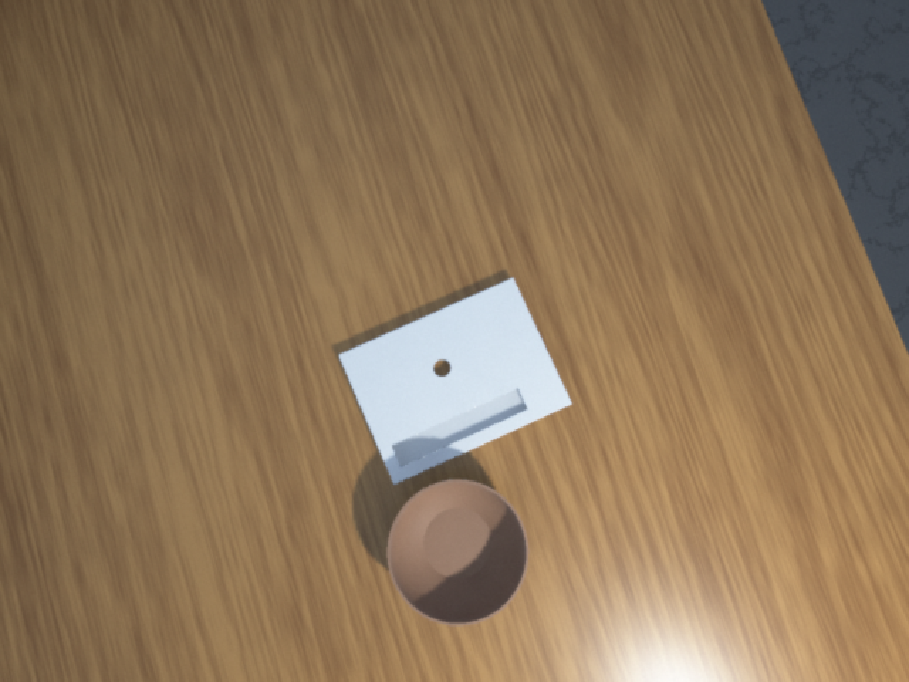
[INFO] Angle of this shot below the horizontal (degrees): 83
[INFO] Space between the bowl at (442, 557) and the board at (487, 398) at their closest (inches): 0.7
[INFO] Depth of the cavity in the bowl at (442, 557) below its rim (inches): 1.3
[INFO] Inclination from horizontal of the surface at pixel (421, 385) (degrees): 0
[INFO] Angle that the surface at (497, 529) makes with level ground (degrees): 35
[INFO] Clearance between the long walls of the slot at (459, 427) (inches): 0.7
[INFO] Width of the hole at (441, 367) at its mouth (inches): 0.5
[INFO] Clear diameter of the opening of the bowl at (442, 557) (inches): 3.7
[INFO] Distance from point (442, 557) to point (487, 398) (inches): 4.8
